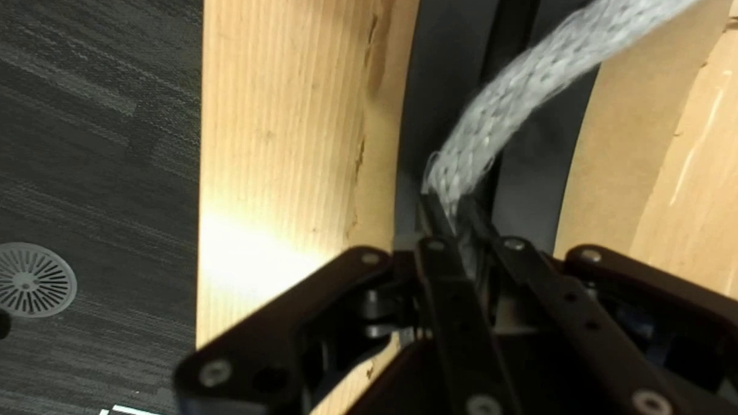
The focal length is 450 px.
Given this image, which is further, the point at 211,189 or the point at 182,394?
the point at 211,189

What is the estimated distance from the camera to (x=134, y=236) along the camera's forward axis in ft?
3.834

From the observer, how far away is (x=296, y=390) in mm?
86

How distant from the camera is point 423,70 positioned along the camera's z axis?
170mm

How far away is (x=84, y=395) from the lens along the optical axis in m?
1.384

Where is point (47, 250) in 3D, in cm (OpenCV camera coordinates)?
(-81.8, 11.0, 115.1)

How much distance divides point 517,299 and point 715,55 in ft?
0.698

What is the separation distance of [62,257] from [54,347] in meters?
0.317

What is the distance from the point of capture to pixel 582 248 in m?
0.124

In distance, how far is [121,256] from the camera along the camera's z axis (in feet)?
3.904

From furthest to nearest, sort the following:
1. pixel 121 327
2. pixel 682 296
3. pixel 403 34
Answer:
pixel 121 327 → pixel 403 34 → pixel 682 296

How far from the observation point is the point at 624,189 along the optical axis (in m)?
0.189

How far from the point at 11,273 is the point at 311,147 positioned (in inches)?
51.84

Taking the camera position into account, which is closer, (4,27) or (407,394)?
(407,394)

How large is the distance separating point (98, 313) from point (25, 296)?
0.577 ft

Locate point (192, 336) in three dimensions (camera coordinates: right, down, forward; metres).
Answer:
(-0.535, 0.393, 1.360)

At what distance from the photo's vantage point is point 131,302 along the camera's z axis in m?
1.264

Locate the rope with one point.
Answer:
(508, 101)
